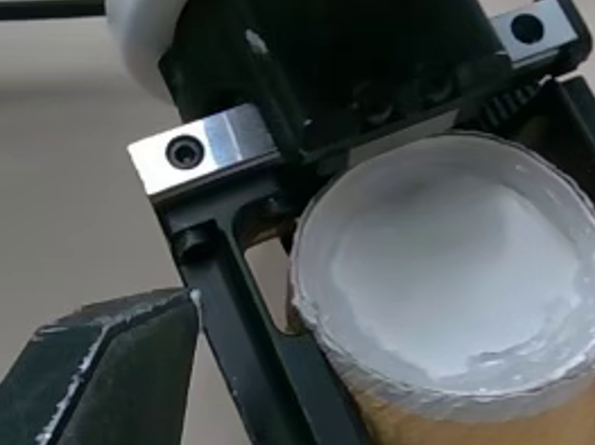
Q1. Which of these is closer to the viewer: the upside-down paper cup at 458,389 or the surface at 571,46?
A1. the upside-down paper cup at 458,389

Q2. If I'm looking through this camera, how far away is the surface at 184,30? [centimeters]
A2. 15.3 centimeters

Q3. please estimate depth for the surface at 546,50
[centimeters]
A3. 14.9 centimeters

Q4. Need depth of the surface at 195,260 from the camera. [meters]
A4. 0.142 meters

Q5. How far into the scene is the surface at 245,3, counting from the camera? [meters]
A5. 0.138 meters

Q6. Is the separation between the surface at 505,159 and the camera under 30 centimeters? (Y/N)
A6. Y

